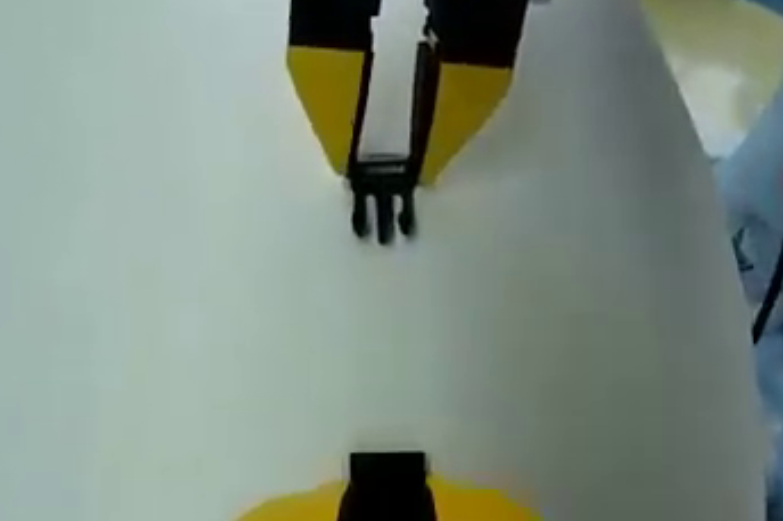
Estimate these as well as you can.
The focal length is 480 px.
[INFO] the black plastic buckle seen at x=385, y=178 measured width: 1.9cm
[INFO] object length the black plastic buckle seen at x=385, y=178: 2.7cm
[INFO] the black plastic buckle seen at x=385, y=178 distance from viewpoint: 14.8cm
